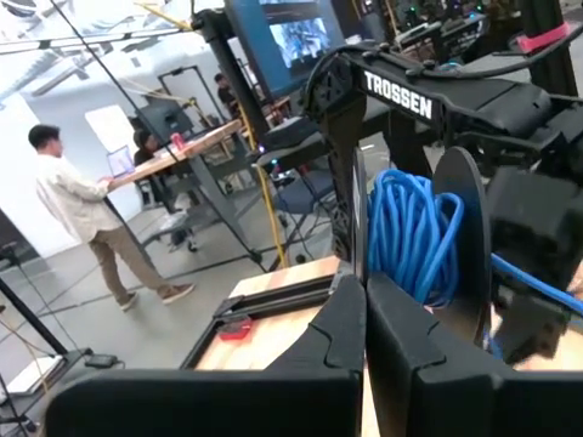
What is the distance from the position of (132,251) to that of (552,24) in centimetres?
323.0

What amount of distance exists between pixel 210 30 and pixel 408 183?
3.450 feet

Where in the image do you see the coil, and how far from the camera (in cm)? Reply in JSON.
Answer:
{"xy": [417, 238], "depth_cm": 11.7}

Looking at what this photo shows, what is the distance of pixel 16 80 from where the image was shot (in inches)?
199.67

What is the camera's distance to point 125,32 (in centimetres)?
497.2

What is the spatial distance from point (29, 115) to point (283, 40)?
213.49 inches

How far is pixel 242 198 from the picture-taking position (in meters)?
3.62

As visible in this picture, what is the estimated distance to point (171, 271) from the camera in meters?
3.77

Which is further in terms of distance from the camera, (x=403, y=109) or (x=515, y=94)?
(x=403, y=109)

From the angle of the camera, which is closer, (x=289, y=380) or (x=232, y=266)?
(x=289, y=380)

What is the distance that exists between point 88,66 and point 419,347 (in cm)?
620.1

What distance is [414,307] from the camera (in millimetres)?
76

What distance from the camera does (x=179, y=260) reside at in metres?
3.92

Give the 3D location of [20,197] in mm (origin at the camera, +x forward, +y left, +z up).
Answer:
(5286, 3399, 266)

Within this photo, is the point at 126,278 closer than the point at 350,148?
No

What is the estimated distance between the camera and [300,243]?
2558 millimetres

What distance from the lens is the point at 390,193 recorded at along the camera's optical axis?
123 mm

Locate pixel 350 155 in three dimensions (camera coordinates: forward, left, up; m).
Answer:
(0.561, -0.086, 0.090)
